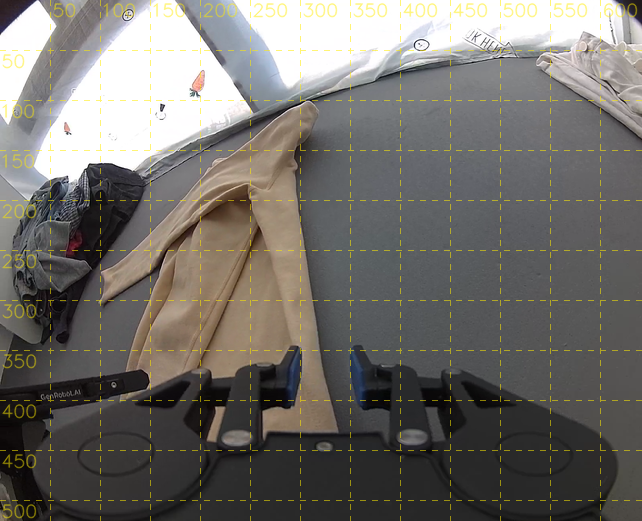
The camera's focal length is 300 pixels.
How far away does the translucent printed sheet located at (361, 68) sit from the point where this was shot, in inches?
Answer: 17.3
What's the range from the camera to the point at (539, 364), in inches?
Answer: 5.9
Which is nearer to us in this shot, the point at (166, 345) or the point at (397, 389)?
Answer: point at (397, 389)
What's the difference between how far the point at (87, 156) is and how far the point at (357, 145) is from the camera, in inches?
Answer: 10.6
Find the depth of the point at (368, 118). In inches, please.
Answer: 14.6
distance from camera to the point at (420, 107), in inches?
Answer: 13.5
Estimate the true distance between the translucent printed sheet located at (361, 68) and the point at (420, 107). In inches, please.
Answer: 7.3
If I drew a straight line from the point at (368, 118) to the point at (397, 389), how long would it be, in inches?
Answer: 15.3
